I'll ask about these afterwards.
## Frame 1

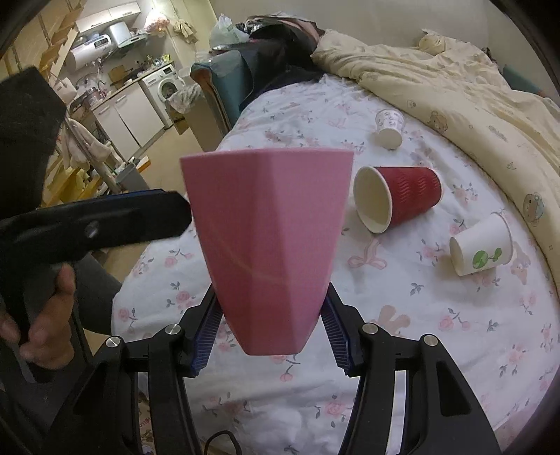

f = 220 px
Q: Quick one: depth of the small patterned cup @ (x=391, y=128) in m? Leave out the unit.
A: 0.333
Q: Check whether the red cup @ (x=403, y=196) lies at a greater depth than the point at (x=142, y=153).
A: No
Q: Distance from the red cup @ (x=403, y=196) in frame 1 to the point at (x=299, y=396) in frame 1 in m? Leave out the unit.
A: 0.248
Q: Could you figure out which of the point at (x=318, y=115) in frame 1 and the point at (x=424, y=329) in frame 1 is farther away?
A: point at (x=318, y=115) in frame 1
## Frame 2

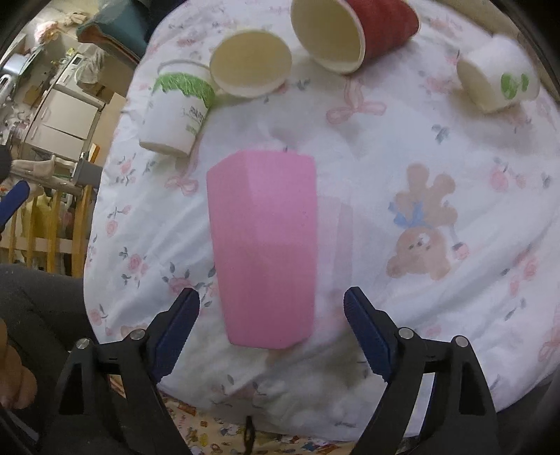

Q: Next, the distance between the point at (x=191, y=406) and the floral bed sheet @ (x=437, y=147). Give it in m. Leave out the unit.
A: 0.295
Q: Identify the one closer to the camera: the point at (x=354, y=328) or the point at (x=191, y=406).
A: point at (x=354, y=328)
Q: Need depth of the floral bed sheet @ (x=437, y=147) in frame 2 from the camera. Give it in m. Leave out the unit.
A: 0.115
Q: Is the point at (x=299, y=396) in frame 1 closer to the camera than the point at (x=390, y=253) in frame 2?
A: No
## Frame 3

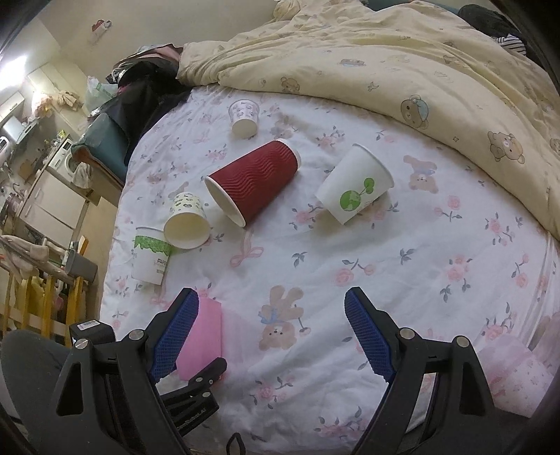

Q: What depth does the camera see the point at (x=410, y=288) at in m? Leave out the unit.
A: 0.189
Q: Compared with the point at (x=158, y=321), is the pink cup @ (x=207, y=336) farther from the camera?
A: Yes
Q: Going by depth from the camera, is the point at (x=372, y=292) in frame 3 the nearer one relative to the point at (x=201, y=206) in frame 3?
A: Yes
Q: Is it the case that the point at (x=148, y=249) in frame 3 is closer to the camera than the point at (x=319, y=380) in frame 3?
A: No
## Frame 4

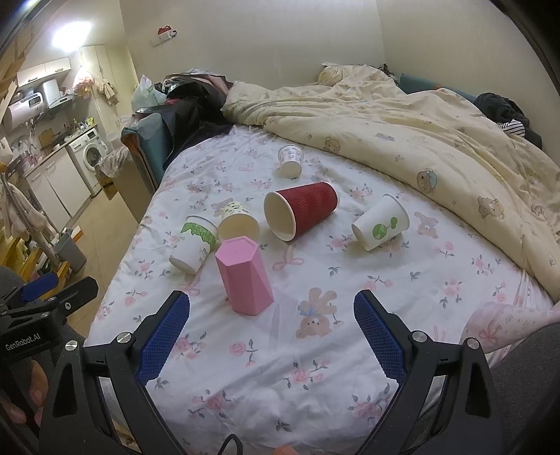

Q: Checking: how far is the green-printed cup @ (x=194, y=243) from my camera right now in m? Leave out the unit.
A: 0.327
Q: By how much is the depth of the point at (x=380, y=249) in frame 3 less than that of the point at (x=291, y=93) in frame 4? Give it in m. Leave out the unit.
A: 0.922
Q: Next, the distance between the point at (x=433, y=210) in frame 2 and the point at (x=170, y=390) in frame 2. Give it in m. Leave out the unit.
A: 0.257
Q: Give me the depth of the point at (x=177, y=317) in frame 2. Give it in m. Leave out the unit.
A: 0.087
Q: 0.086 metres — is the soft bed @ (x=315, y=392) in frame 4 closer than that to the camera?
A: No
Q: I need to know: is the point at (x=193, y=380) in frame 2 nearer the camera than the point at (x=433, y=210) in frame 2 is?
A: No
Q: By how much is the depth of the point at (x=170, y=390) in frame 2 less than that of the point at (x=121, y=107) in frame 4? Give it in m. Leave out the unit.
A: 2.097
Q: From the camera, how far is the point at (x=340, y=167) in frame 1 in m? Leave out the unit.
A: 0.064
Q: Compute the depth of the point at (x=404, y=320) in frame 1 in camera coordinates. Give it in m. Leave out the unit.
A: 0.194
